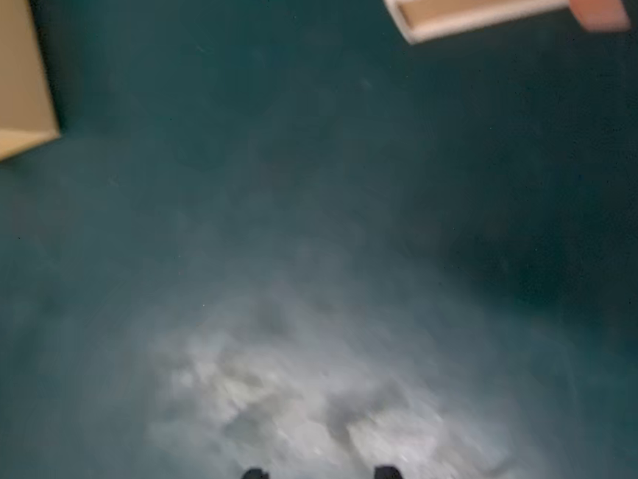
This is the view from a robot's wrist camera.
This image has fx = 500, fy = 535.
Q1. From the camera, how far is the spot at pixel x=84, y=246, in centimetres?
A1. 19.9

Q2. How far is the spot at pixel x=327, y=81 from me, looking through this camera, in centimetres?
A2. 16.5

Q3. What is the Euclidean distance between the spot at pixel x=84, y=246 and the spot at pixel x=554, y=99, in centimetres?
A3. 17.8

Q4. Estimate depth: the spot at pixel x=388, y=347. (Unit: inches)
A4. 6.6

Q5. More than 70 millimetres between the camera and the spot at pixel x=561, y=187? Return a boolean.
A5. true

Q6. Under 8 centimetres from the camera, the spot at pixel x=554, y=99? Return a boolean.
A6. false

